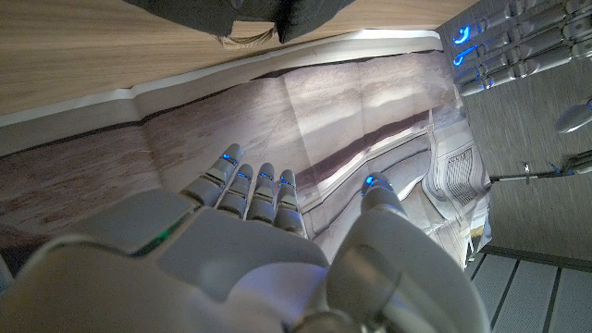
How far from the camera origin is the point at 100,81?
285 mm

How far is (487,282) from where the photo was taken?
1.56m

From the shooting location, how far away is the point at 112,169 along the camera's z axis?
0.941ft

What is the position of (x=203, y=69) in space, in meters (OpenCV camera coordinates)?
(-0.153, -0.162, 0.353)

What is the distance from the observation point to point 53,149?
0.28 m

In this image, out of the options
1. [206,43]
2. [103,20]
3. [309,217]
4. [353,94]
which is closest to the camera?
[103,20]

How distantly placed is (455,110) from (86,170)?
3.337 ft

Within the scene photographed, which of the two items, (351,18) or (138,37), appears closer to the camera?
(138,37)

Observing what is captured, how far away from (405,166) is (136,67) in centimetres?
70.0

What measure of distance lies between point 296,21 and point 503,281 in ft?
7.37

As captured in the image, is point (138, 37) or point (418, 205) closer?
point (138, 37)

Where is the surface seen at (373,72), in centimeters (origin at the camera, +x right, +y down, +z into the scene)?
(20.6, -23.2, 52.1)

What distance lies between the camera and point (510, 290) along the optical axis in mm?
1446

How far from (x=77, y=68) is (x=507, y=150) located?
2.23 meters

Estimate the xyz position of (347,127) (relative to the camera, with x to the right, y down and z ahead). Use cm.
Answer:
(12.7, -9.4, 47.0)

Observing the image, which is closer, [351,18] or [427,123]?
[351,18]

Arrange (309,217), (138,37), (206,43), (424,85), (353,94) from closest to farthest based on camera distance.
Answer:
(138,37), (206,43), (309,217), (353,94), (424,85)

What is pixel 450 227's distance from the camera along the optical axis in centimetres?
72.7

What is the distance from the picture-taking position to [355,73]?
18.96 inches

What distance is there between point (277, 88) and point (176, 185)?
0.22 m

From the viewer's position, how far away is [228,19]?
15.1cm

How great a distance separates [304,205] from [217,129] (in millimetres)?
193

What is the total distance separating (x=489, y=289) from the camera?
151.1 cm
